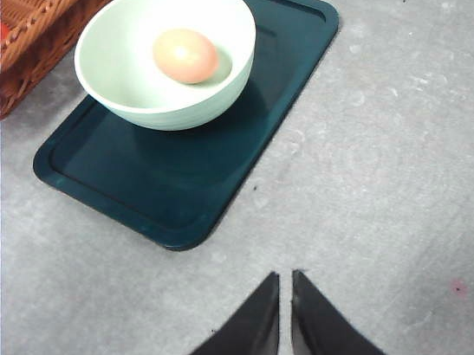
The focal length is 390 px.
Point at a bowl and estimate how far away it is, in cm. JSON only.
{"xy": [118, 72], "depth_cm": 31.5}
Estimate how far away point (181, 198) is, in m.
0.295
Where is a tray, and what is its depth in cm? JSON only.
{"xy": [168, 184], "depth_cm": 30.2}
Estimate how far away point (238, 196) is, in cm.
29.9
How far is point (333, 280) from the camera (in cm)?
26.8
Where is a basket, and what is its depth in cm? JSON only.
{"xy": [47, 16], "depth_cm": 30.6}
